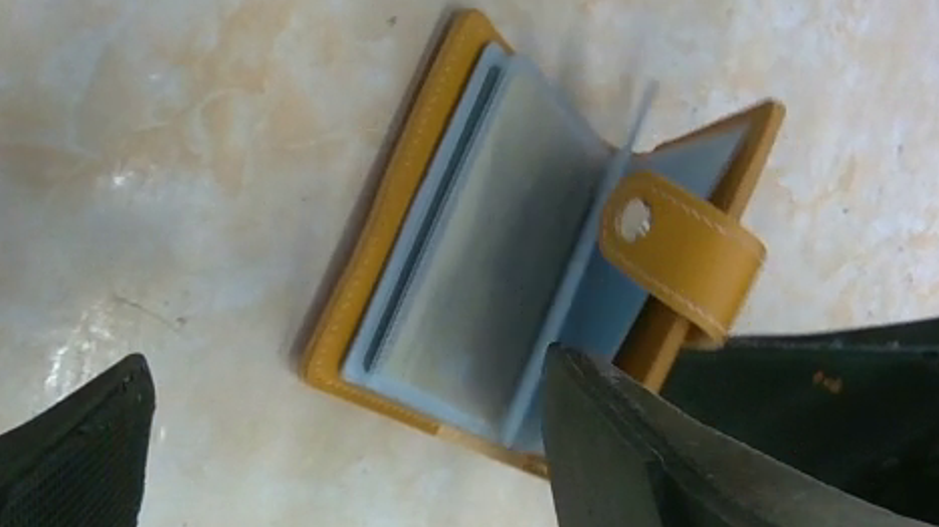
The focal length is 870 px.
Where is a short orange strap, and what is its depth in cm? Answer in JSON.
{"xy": [674, 242], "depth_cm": 18.1}
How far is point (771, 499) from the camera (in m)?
0.09
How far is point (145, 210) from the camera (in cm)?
18.2
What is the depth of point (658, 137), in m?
0.29
